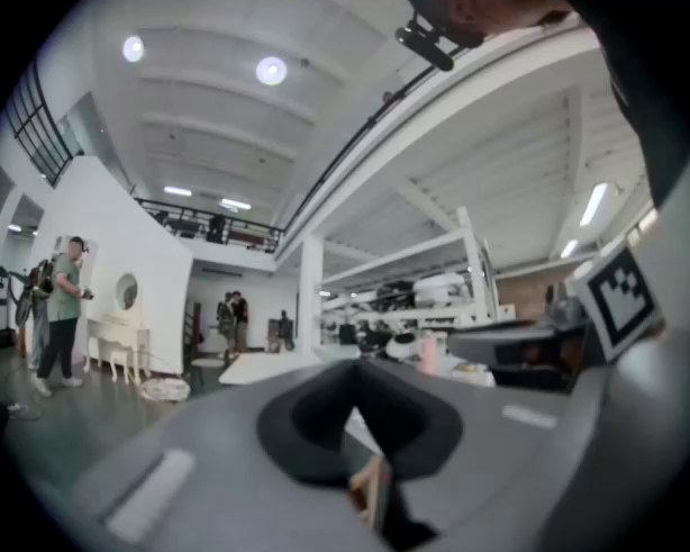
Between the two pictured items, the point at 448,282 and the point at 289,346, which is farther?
the point at 289,346

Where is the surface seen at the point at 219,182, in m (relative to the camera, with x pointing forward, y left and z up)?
(5.177, 4.834, 3.568)

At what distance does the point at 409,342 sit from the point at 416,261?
2.073ft

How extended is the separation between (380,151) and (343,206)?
70.8cm

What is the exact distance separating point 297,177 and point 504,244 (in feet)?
19.05

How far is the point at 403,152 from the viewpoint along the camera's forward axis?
3.695ft

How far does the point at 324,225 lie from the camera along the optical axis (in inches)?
87.93

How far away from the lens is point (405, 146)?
1.08 m

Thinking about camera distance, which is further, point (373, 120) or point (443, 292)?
point (373, 120)

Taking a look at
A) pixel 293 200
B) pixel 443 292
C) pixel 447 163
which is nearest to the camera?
pixel 443 292

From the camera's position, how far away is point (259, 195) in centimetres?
620.1

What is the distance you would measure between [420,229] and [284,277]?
4.50 metres

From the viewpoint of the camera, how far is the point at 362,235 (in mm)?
3079

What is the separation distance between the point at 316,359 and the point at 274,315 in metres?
4.30

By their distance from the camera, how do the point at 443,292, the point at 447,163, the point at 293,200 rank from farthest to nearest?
1. the point at 293,200
2. the point at 447,163
3. the point at 443,292

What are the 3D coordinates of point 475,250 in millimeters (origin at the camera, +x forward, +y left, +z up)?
(733, -675, 134)

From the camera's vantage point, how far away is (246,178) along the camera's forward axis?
5226mm

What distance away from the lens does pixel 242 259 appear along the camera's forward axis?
12.864ft

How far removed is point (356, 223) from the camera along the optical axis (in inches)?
105.52

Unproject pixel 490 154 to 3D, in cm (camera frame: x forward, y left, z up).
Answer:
(113.5, -144.7, 122.6)

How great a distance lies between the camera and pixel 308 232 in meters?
2.50

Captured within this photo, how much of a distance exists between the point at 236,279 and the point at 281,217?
10.357 ft

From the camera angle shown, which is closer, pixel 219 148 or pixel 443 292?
pixel 443 292
